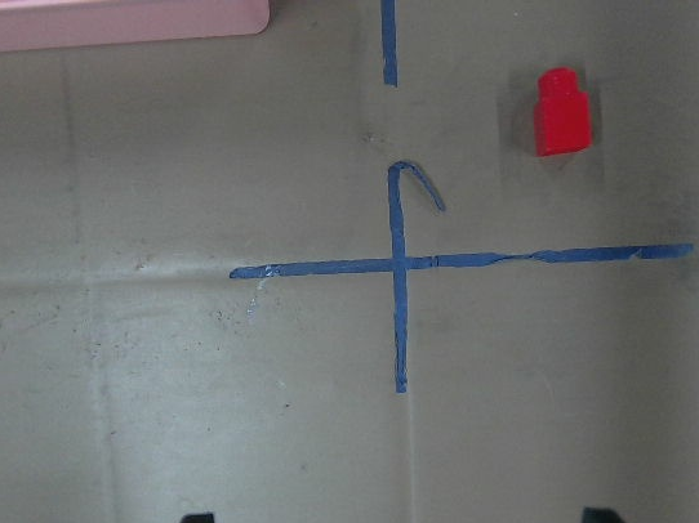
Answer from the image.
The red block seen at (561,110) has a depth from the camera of 417 mm.
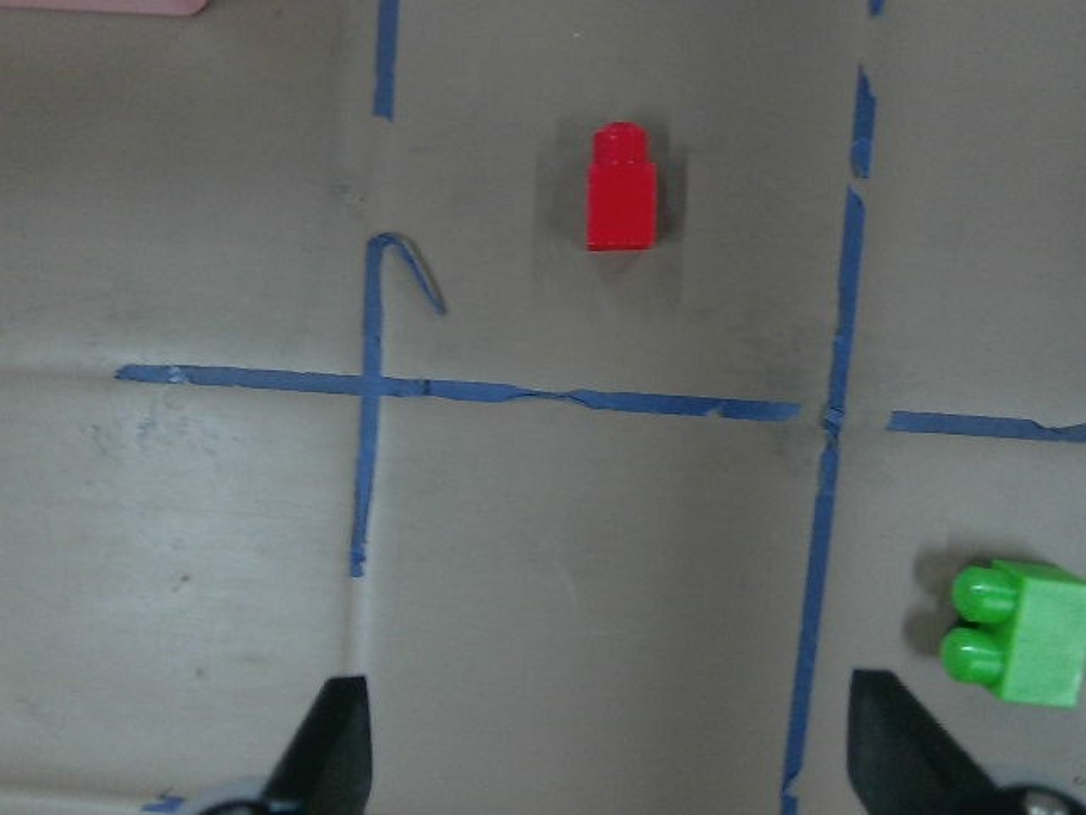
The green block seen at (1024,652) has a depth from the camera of 378 mm.
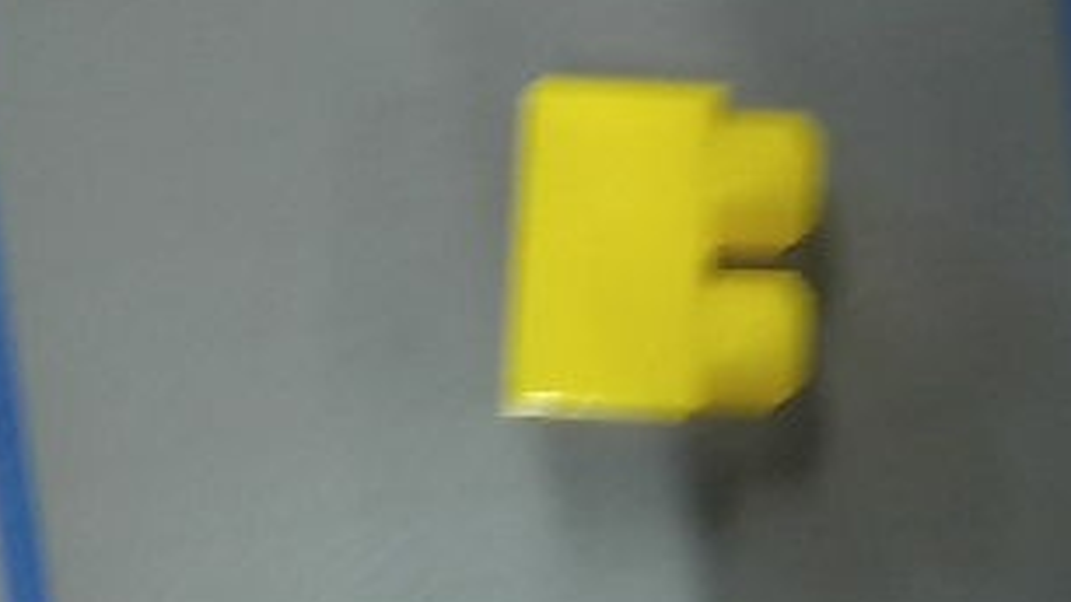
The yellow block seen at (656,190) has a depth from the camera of 289 mm.
